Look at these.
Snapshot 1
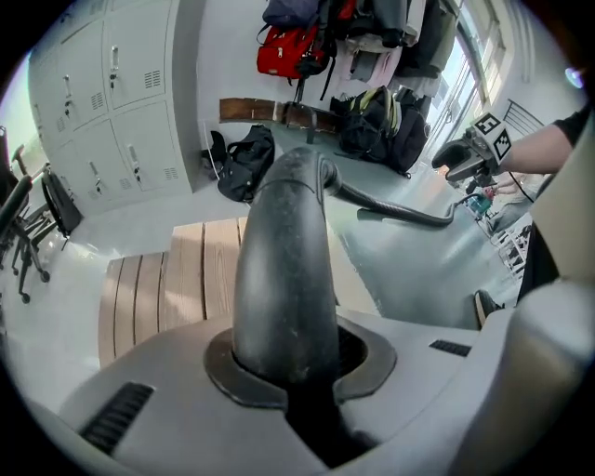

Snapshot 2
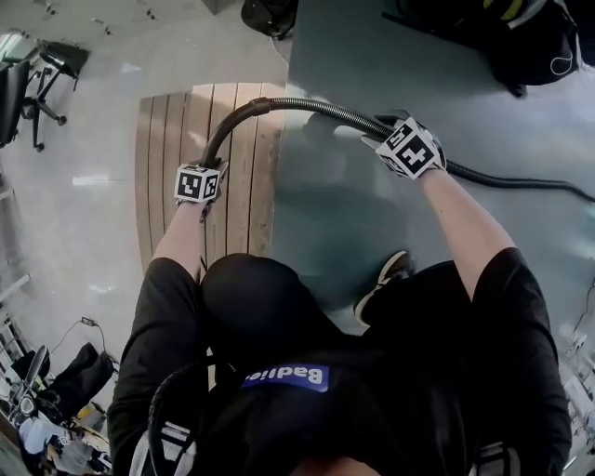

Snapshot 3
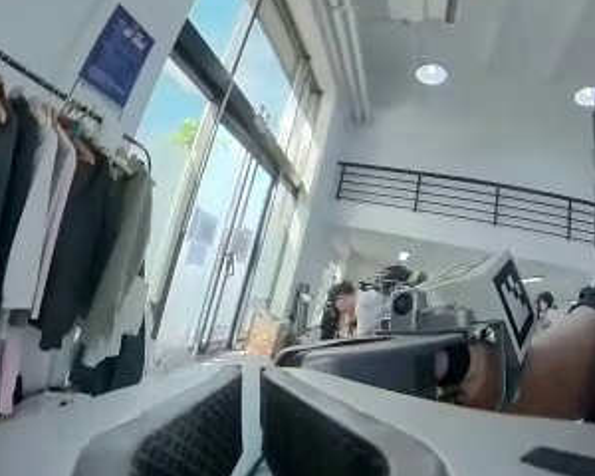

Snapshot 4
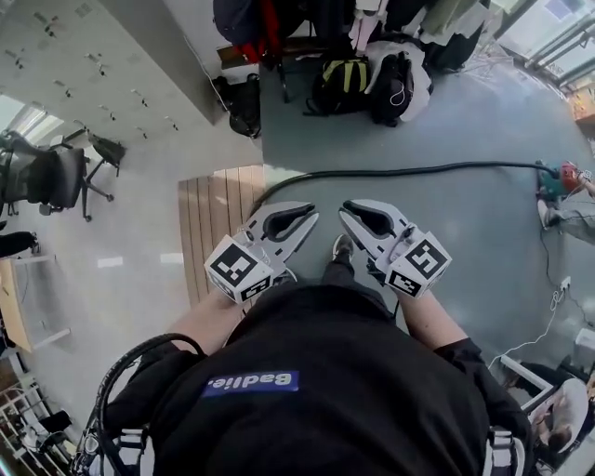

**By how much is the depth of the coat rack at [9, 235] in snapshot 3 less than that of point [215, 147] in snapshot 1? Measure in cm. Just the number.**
11.6

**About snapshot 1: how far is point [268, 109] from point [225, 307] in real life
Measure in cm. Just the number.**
115.6

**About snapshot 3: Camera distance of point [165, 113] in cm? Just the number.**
207.1

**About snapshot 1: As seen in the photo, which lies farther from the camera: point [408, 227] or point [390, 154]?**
point [390, 154]

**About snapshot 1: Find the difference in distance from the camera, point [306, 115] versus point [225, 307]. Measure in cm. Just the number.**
64.2

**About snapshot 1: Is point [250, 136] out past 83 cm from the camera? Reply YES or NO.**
NO.

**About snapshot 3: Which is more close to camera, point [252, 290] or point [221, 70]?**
point [221, 70]

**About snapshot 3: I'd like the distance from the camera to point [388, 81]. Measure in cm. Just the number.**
610.1

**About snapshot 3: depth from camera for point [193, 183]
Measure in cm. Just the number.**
247.4

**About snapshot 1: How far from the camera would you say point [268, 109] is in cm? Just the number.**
77.5

